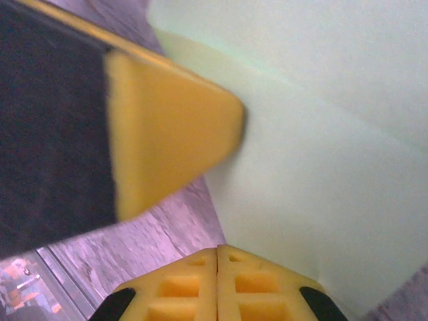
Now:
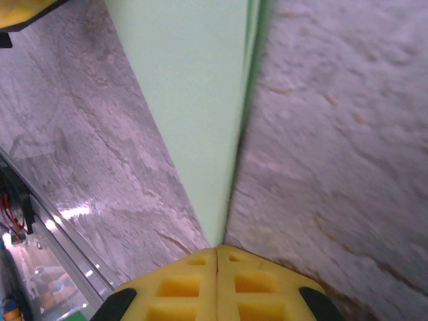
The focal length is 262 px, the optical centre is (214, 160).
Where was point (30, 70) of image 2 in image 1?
hidden
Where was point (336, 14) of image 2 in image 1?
out of view
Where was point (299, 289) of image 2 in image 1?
on the gripper
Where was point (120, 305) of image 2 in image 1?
on the gripper
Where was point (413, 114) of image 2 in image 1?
out of view
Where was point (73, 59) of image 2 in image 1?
hidden
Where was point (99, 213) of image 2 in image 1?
hidden
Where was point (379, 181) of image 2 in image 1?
out of view
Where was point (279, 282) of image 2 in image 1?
on the gripper
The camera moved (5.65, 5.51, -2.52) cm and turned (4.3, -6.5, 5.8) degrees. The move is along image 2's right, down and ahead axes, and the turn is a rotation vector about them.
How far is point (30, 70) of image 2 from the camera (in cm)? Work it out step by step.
Same point in image 1: hidden, so can't triangulate
Depth by eye ≈ 19.2 cm
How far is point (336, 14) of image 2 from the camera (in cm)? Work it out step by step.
Same point in image 1: out of view, so can't triangulate
Depth by eye ≈ 5.2 cm
